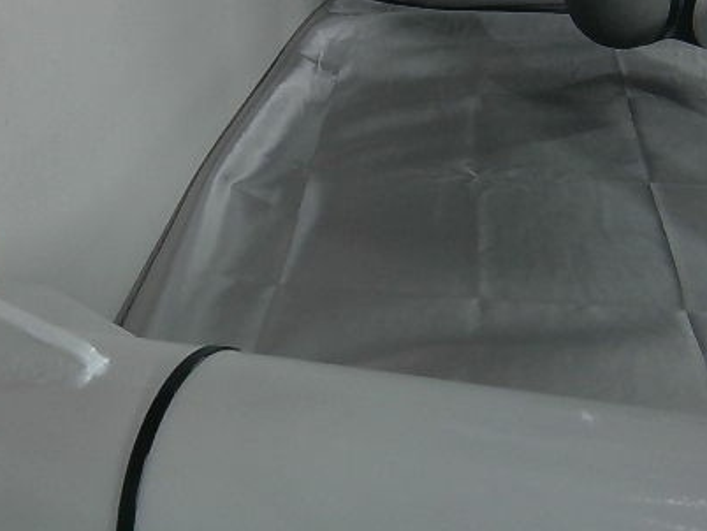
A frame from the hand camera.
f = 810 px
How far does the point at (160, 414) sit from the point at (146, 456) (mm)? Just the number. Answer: 17
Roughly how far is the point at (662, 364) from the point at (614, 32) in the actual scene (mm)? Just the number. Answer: 427
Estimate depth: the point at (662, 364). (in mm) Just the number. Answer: 673
